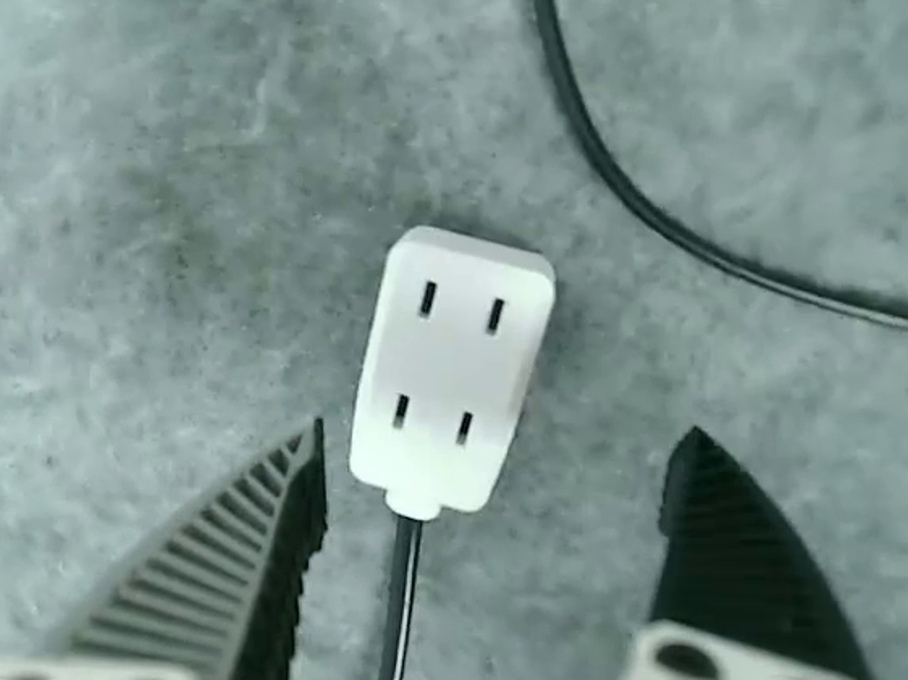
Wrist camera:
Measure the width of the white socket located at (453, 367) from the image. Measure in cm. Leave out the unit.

3.1

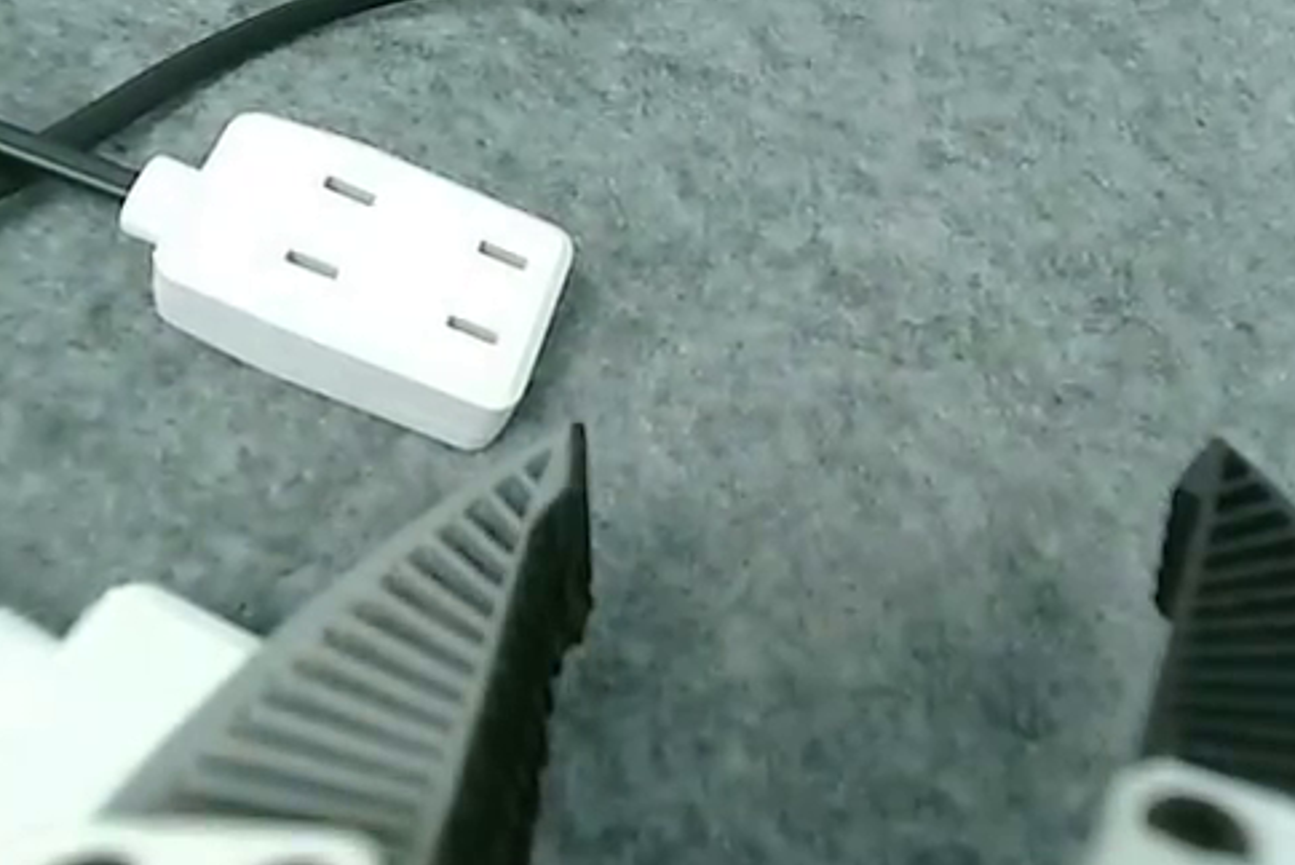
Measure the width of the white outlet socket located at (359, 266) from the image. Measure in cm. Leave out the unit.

3.3

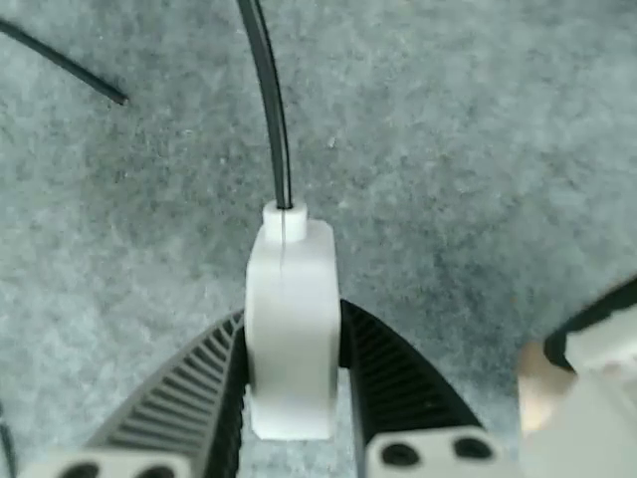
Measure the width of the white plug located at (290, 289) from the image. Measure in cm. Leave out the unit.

2.3

